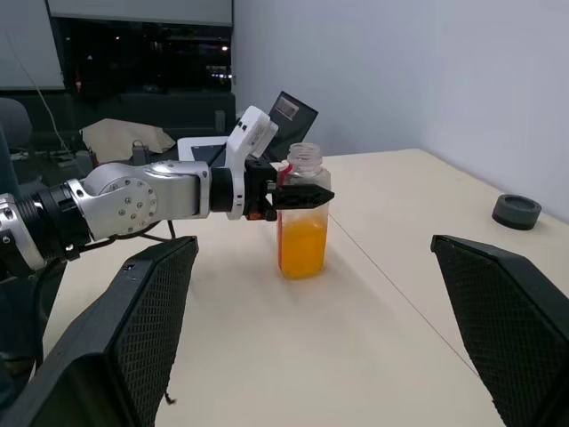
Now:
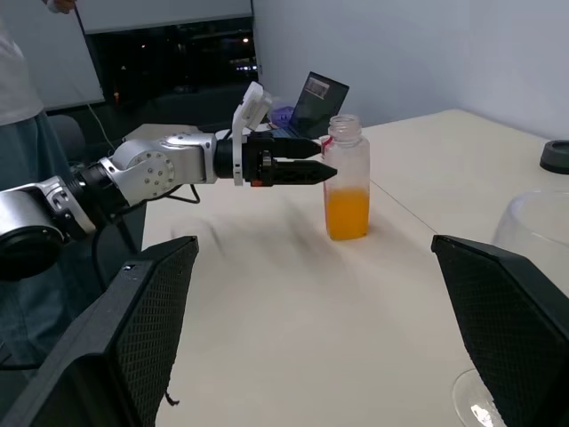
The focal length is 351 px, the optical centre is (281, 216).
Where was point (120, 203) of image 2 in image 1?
moved
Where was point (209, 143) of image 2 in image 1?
moved
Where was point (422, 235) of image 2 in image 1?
[376, 278]
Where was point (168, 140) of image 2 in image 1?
moved
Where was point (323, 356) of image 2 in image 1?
[256, 412]
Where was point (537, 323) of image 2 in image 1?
on the gripper
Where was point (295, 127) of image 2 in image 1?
hidden
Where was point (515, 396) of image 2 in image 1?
on the gripper
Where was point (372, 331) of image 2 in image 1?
[314, 385]
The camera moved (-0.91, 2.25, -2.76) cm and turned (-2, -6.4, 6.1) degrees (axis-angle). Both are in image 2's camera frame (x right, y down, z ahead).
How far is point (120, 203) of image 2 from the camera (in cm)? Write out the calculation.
Same point in image 1: it moved, so can't triangulate
Depth ≈ 36.9 cm
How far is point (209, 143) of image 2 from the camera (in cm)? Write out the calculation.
Same point in image 1: it moved, so can't triangulate
Depth ≈ 38.8 cm
